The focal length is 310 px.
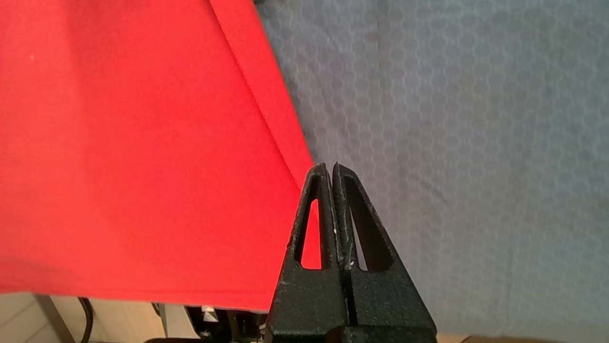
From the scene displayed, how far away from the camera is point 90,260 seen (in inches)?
8.98

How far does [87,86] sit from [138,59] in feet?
0.117

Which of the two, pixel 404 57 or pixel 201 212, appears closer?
pixel 404 57

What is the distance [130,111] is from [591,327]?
0.292 meters

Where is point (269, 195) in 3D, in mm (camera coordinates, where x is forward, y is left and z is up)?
(176, 21, -13)

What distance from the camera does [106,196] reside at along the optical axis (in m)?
0.200

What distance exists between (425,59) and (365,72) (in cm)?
2.7

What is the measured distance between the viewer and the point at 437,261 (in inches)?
7.30

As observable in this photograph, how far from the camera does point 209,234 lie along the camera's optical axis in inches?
7.85

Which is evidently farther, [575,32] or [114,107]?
[114,107]

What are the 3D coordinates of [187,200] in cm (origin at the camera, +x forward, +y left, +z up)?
(19.2, 7.4, -1.8)

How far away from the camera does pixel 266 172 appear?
0.172m

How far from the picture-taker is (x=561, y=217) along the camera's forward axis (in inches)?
6.00

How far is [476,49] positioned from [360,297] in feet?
0.372

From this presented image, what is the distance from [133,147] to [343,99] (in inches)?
5.03

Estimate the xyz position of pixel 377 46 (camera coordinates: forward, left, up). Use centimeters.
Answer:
(13.7, -3.2, 5.7)

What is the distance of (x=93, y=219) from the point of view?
209mm

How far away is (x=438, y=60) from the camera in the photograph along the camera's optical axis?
0.132m

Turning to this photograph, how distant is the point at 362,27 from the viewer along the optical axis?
0.136 metres

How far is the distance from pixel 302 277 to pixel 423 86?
0.341ft
